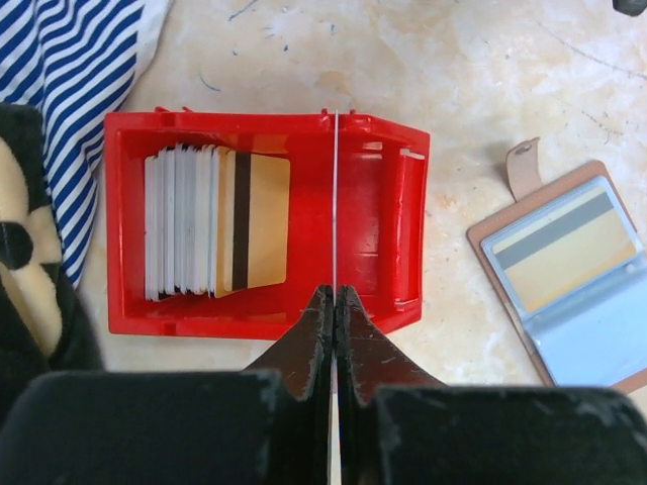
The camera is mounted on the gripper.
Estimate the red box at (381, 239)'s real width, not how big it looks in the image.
0.139 metres
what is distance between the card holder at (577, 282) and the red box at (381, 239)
0.138 metres
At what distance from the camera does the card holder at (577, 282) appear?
0.297 metres
